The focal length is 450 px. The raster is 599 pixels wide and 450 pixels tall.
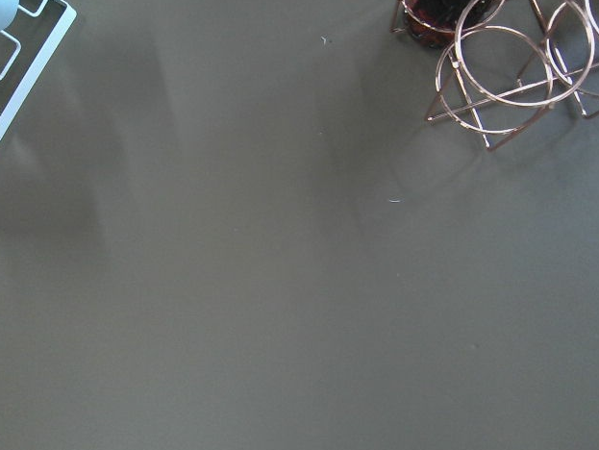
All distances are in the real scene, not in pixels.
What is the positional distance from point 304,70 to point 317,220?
0.14 m

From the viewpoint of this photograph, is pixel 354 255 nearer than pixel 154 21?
Yes

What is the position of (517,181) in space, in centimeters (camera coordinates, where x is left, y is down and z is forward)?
(-19.2, -3.9, 39.5)

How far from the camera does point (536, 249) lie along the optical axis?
0.39m

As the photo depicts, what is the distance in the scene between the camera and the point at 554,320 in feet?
1.25

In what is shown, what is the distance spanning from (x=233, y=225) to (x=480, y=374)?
0.25m

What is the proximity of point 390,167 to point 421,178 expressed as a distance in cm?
2.9

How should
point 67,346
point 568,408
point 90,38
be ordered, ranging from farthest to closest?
1. point 90,38
2. point 67,346
3. point 568,408

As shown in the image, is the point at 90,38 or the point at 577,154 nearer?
the point at 577,154

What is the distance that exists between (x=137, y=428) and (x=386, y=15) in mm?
440

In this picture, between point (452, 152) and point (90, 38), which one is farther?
point (90, 38)

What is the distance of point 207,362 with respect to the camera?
399 mm

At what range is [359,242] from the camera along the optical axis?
15.73 inches

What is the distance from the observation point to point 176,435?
39.5cm

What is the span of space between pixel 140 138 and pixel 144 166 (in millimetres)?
27

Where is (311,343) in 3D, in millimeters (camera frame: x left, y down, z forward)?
(-11, 105, 394)

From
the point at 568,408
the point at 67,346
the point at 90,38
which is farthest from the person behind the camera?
the point at 90,38

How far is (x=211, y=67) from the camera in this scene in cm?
42.5

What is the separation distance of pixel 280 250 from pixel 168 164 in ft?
0.43

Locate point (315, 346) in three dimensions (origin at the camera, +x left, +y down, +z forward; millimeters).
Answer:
(-14, 107, 394)

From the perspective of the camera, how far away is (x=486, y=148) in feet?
1.31

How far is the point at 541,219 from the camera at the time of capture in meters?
0.39

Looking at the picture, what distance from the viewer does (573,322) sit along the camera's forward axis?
380mm
